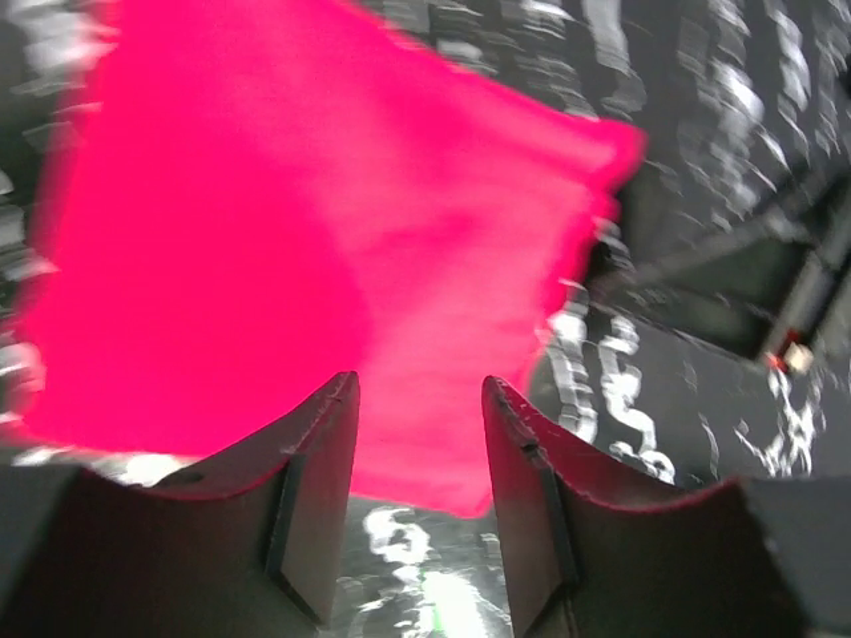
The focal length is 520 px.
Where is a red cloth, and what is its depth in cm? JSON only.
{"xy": [299, 200], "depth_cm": 22.6}
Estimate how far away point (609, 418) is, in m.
0.336
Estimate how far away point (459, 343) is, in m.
0.256
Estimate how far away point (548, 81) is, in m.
0.286
